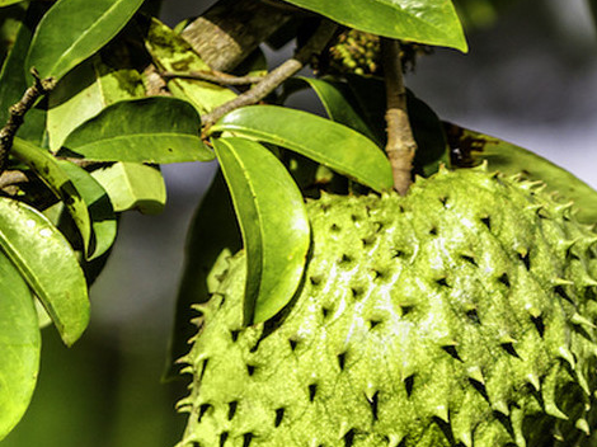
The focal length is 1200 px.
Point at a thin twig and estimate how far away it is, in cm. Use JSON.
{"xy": [396, 117], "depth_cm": 46.6}
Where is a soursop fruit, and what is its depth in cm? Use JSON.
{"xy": [400, 387], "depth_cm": 41.8}
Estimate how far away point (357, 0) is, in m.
0.424
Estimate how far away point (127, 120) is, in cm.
41.7
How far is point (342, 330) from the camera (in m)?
0.424
